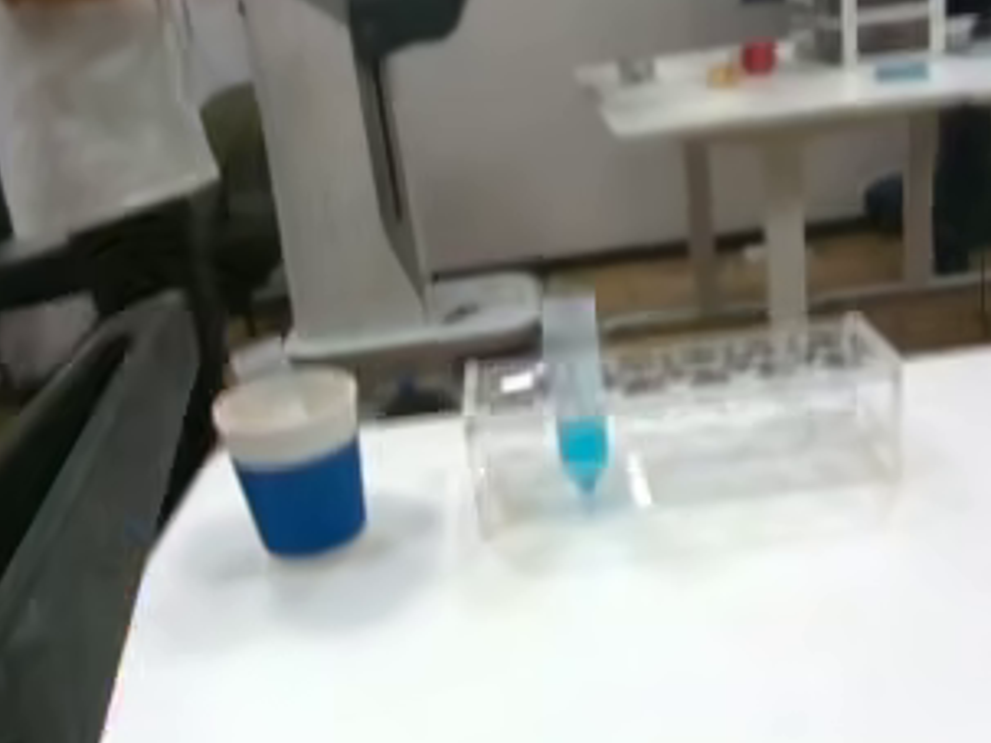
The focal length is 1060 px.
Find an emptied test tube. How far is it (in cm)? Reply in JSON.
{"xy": [567, 312], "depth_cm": 55.8}
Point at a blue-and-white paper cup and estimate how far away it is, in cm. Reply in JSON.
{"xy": [286, 414], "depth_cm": 58.2}
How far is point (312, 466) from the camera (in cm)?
55.0
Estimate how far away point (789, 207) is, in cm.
190.6
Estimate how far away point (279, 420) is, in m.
0.541
